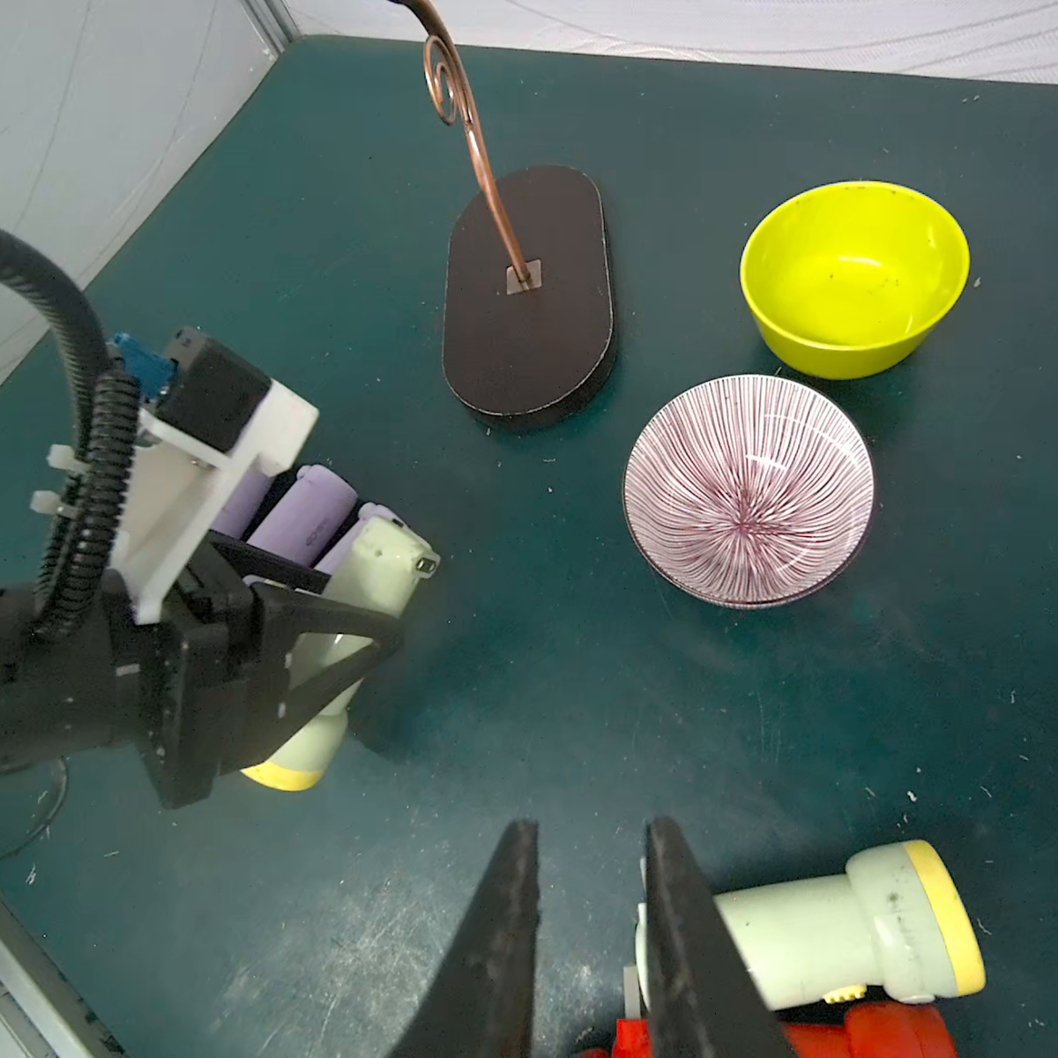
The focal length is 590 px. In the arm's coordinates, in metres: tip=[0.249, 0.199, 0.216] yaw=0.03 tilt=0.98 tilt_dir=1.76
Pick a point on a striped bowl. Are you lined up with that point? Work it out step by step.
Striped bowl: pixel (750, 487)
Spot straight below the gripper: (688, 861)
Error right in the image ≈ 0.049 m
Error up in the image ≈ 0.169 m
Image right, in the arm's axes = (cos(yaw), sin(yaw)) = (cos(0.03), sin(0.03)) = (1.000, 0.030)
Image up, in the arm's axes = (-sin(yaw), cos(yaw)) = (-0.030, 1.000)
Move = error right × image right + error up × image up = 0.049 × (1.000, 0.030) + 0.169 × (-0.030, 1.000) = (0.044, 0.170) m
Target = tip + move = (0.249, 0.199) + (0.044, 0.170) = (0.293, 0.369) m
Distance to move = √(0.044² + 0.170²) = 0.176 m
Lined up (within 0.02 m)? 0.176 ≥ 0.02, so no
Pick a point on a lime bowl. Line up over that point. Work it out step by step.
Lime bowl: pixel (856, 258)
Spot straight below the gripper: (688, 861)
Error right in the image ≈ 0.130 m
Error up in the image ≈ 0.310 m
Image right, in the arm's axes = (cos(yaw), sin(yaw)) = (cos(0.03), sin(0.03)) = (1.000, 0.030)
Image up, in the arm's axes = (-sin(yaw), cos(yaw)) = (-0.030, 1.000)
Move = error right × image right + error up × image up = 0.130 × (1.000, 0.030) + 0.310 × (-0.030, 1.000) = (0.121, 0.314) m
Target = tip + move = (0.249, 0.199) + (0.121, 0.314) = (0.370, 0.513) m
Distance to move = √(0.121² + 0.314²) = 0.337 m
Already lined up (within 0.02 m)? 0.337 ≥ 0.02, so no
